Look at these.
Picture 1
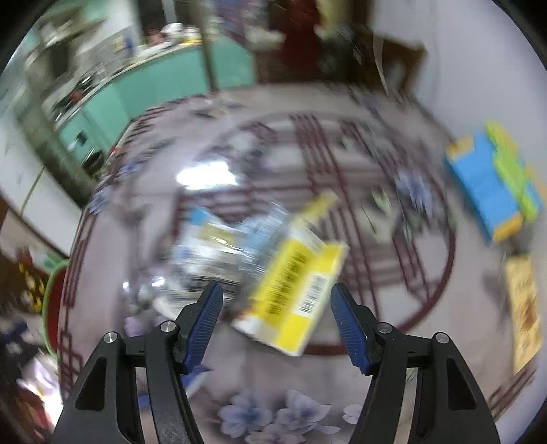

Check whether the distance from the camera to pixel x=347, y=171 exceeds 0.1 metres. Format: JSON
{"answer": true}

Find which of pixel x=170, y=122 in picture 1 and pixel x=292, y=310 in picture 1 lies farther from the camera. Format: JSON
{"answer": "pixel x=170, y=122 in picture 1"}

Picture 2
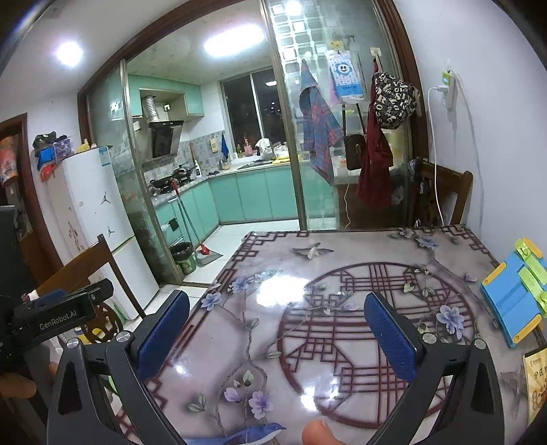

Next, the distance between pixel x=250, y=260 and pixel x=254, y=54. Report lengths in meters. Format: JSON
{"answer_m": 2.747}

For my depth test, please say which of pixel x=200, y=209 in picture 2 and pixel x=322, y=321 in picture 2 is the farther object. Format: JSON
{"answer": "pixel x=200, y=209 in picture 2"}

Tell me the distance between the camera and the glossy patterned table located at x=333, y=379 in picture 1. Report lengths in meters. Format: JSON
{"answer_m": 0.165}

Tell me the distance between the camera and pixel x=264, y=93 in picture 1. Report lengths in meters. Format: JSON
{"answer_m": 0.461}

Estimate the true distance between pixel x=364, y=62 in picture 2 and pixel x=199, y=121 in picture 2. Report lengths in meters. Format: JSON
{"answer_m": 2.927}

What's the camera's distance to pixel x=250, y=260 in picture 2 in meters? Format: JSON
{"answer_m": 0.660}

